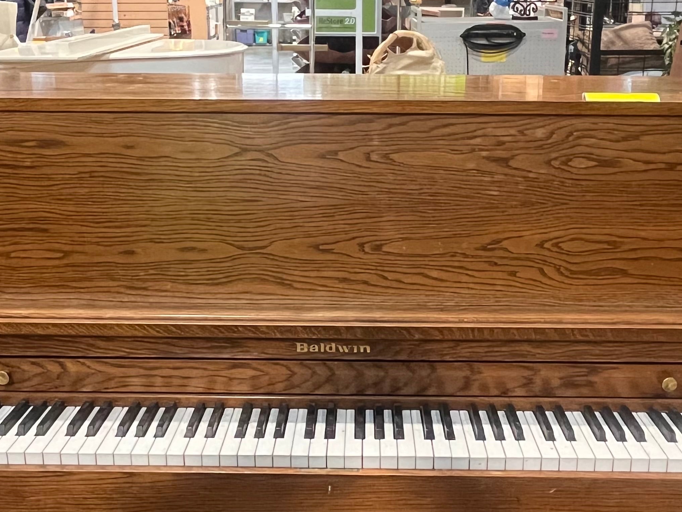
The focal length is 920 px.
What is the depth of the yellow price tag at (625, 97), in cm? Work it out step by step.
Edges: (582, 96), (659, 97)
True size ≈ 13.2 cm
Size in the image = √((659 - 582)² + (97 - 96)²) = 77 px
Depth = focal length × true size / size in the image = 920 × 13.2 / 77 = 157.7 cm
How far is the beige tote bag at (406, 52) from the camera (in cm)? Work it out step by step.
Edges: (368, 67), (445, 67)
True size ≈ 29.6 cm
Size in the image = 445 - 368 = 77 px
Depth = focal length × true size / size in the image = 920 × 29.6 / 77 = 353.7 cm
